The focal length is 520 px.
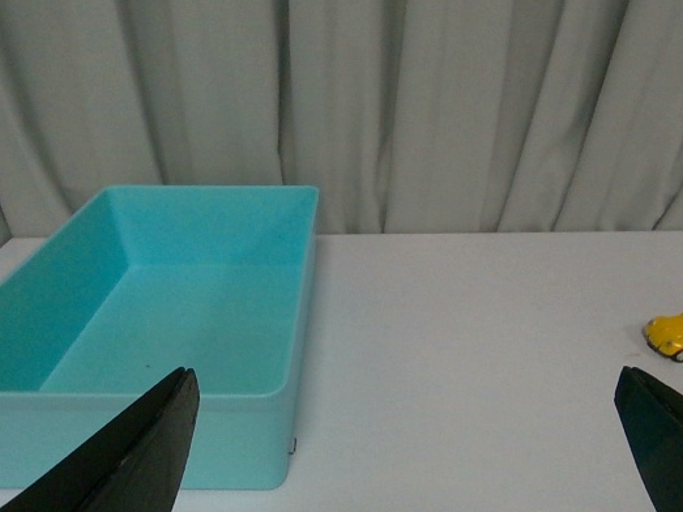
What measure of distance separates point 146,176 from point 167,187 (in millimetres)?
57

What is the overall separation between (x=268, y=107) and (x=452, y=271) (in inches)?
11.33

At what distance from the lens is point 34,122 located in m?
0.591

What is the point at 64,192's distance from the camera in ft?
2.081

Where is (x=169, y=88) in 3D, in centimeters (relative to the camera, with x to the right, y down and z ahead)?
(-18.7, -18.2, 57.0)

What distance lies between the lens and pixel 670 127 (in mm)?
586

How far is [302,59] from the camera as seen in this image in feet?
1.778

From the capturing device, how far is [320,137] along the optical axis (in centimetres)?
58.8

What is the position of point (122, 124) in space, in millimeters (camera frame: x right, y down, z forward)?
(-240, -144, 575)

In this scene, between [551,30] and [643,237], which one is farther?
[643,237]

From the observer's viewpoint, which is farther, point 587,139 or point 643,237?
point 643,237

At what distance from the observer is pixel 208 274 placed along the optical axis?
604 mm

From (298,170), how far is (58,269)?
10.67 inches

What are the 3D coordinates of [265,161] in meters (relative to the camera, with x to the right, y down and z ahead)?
(-0.087, -0.109, 0.604)

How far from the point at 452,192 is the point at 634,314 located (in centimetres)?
24.0

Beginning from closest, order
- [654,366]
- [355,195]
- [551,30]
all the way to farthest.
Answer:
[654,366] → [551,30] → [355,195]

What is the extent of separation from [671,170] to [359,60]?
0.409 m

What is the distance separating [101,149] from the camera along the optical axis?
0.588 metres

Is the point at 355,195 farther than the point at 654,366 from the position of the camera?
Yes

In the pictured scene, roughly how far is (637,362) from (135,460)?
1.661 ft

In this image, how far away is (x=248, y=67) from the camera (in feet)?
1.804

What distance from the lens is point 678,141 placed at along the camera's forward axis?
598mm

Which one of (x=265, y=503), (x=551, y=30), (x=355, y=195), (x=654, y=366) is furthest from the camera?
(x=355, y=195)
